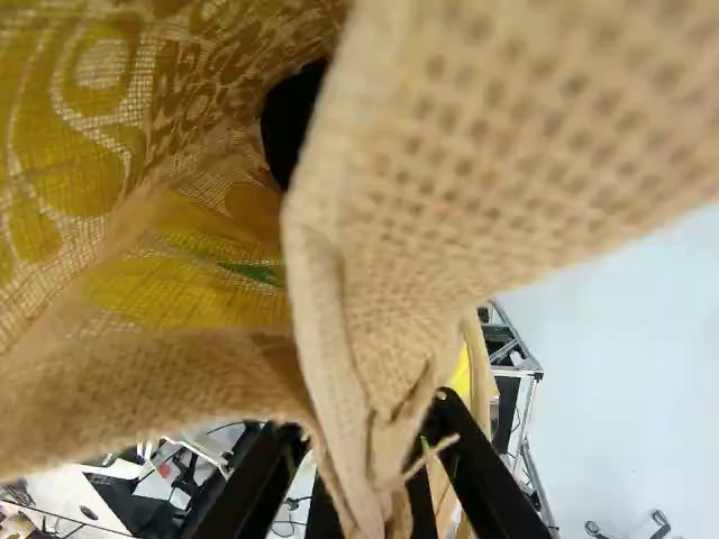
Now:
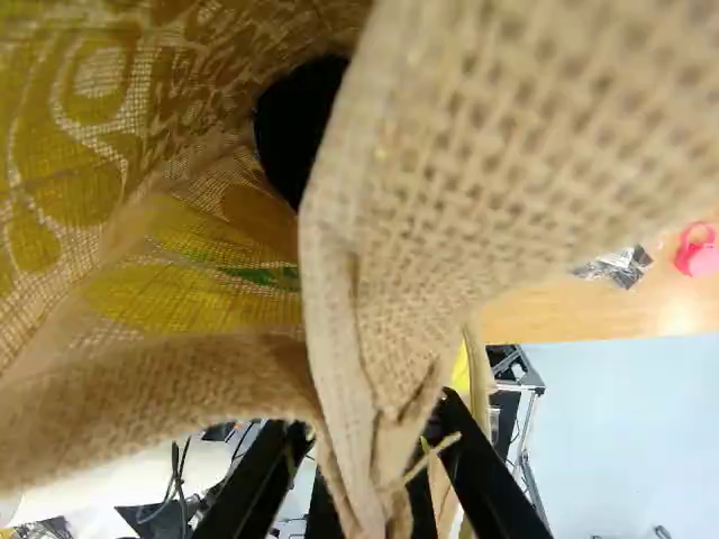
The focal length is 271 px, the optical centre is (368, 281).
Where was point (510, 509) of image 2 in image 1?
on the gripper
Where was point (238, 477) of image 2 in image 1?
on the gripper
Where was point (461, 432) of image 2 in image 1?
on the gripper
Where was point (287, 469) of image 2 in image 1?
on the gripper
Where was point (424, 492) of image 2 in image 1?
on the gripper
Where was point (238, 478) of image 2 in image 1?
on the gripper
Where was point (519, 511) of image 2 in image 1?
on the gripper
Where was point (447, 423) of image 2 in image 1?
on the gripper
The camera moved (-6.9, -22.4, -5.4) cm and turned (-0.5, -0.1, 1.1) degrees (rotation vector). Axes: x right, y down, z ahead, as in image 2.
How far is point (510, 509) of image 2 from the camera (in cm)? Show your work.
Match in image 1: it moves with the camera, so can't triangulate
Estimated depth: about 8.3 cm
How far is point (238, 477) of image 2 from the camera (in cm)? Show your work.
Match in image 1: it moves with the camera, so can't triangulate
Estimated depth: about 9.3 cm
